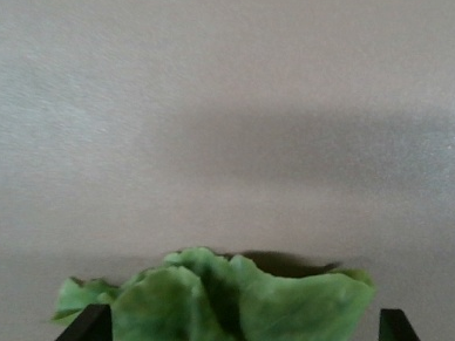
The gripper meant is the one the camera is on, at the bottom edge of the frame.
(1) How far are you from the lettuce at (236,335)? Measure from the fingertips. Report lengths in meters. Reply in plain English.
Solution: Approximately 0.013m.
